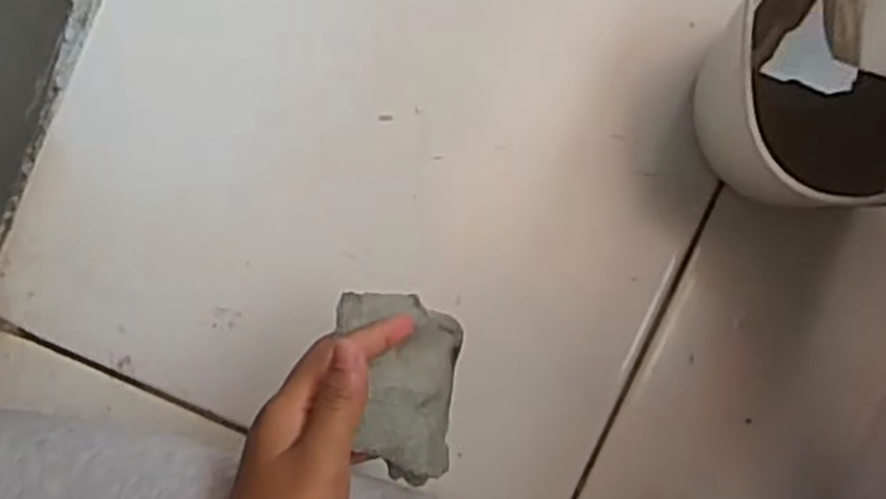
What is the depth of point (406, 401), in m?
0.41
